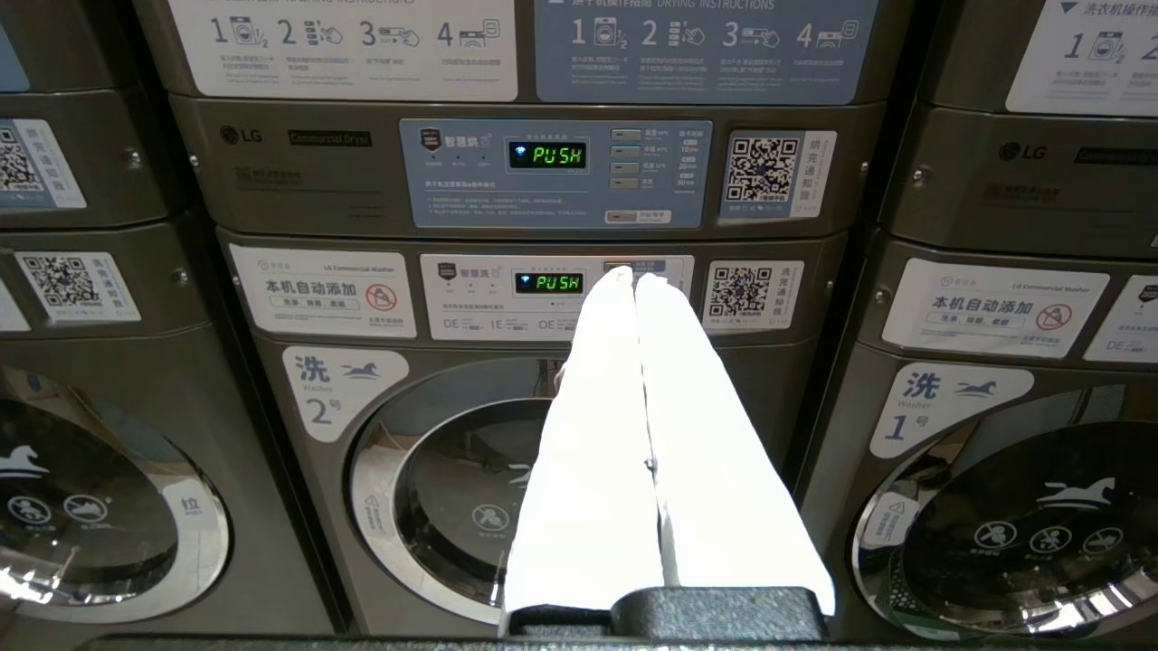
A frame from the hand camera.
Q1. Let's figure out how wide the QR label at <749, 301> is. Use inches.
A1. 3.9 in.

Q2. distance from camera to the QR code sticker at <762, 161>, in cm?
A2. 56.6 cm.

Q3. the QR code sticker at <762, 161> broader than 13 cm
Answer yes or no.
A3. No.

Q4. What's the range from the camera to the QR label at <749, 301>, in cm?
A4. 65.4 cm.

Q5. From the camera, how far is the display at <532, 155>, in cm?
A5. 55.2 cm.

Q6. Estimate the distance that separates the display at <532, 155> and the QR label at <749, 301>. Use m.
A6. 0.281 m.

